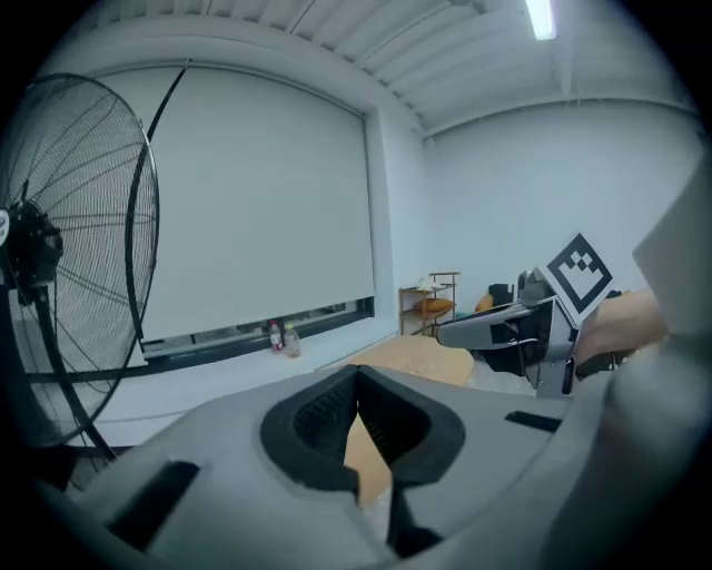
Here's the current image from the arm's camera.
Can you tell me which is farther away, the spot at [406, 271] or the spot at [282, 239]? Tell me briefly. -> Probably the spot at [406, 271].
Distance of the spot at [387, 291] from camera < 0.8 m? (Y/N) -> N
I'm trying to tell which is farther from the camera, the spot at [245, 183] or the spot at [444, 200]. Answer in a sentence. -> My answer is the spot at [444, 200].
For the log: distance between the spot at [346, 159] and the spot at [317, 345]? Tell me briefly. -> Roughly 1.6 m in a straight line.
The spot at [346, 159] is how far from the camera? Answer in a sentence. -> I'd estimate 1.3 m.
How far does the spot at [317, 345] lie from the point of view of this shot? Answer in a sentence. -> The camera is 1.1 m from the spot at [317, 345].
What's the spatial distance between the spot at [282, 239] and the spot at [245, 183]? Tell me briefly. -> Roughly 0.4 m.
